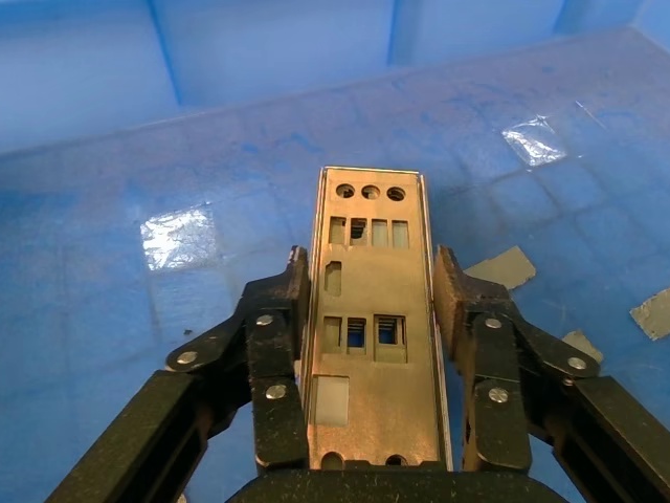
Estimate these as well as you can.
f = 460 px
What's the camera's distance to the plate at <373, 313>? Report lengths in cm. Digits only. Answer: 16.4
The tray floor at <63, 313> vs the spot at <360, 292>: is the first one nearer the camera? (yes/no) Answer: no
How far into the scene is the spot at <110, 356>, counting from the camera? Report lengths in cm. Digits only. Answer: 19.4
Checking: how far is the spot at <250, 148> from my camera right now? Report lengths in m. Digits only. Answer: 0.265
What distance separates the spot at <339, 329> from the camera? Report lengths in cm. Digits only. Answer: 16.2
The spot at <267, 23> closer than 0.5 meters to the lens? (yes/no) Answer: yes
